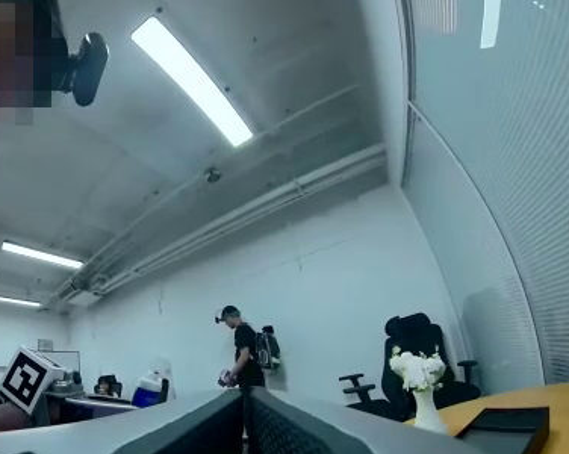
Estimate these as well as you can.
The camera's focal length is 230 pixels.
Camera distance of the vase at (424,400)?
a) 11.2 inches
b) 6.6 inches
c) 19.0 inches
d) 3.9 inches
c
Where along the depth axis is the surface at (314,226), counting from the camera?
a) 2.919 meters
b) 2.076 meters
a
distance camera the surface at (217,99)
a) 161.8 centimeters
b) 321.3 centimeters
a
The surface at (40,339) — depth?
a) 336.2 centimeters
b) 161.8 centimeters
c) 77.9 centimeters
a
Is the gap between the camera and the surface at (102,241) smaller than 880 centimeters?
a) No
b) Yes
b
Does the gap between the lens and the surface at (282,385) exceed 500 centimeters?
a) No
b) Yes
a
